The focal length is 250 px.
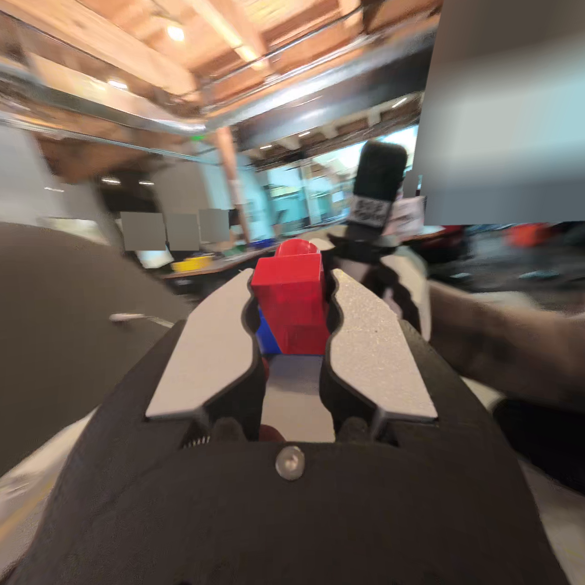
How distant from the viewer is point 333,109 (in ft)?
12.55

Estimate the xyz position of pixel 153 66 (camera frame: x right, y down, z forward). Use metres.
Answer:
(-1.791, -2.916, 3.168)

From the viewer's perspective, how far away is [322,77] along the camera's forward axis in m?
3.21

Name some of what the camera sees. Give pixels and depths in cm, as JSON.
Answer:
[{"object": "red block", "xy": [289, 303], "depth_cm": 12.0}]

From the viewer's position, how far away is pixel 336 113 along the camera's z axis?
3.83 metres

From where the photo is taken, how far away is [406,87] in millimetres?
3436

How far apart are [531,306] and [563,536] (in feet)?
1.72

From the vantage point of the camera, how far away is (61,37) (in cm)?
233.7

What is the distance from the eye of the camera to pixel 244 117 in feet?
12.28

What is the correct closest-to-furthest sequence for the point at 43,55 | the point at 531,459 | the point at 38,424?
the point at 38,424
the point at 531,459
the point at 43,55

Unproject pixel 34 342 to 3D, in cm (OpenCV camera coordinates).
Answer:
(-24.9, 4.8, 23.7)

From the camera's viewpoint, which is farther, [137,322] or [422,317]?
[137,322]

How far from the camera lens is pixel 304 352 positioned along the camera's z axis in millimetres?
150

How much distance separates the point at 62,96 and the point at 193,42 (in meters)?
1.80

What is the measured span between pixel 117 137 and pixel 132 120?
1.98 metres

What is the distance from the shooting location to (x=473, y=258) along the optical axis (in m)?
3.47

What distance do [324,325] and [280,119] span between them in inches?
195.64

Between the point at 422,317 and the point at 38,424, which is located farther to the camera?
the point at 38,424
